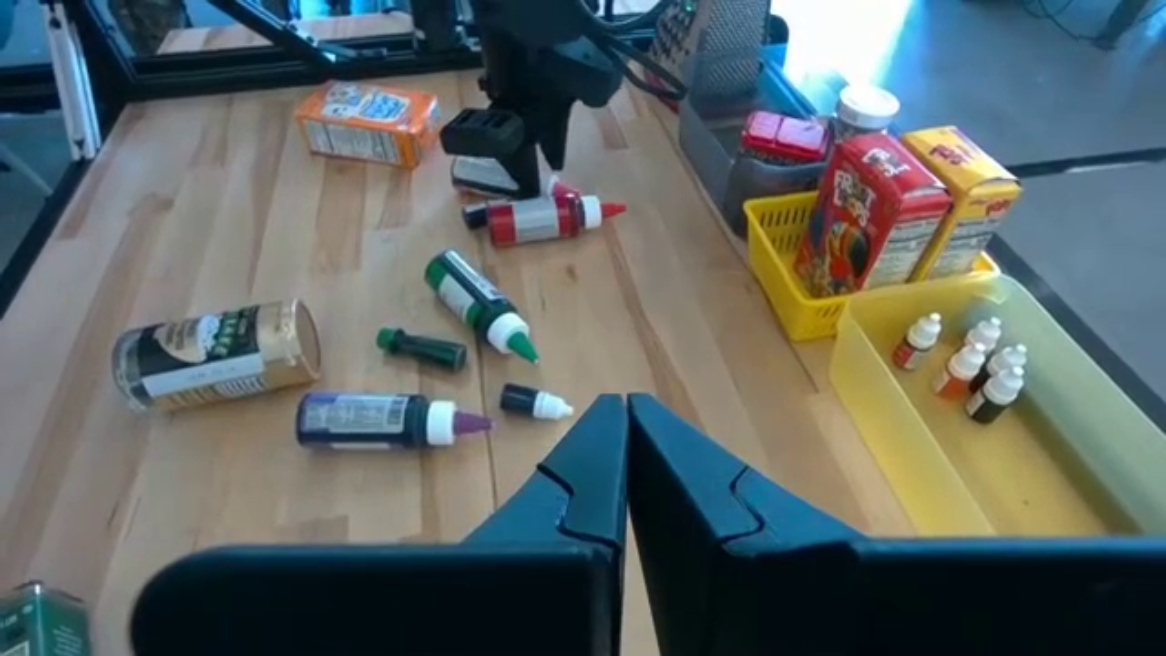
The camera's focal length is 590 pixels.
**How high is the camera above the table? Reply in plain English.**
The camera is at 13.6 inches.

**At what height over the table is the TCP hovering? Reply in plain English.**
I'd estimate 9.8 inches.

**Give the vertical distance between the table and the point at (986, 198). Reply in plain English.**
It's 4.7 inches up.

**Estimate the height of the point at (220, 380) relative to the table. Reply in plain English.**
It's 1.4 inches up.

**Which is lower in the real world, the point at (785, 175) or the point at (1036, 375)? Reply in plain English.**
The point at (1036, 375) is lower.

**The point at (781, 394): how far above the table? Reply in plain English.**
Its height is 0.0 inches.

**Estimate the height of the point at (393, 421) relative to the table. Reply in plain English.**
It's 1.2 inches up.

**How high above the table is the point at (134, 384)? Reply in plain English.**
Its height is 1.7 inches.

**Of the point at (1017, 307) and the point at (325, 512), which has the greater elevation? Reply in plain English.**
The point at (1017, 307) is higher.

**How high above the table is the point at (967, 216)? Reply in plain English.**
It's 4.2 inches up.

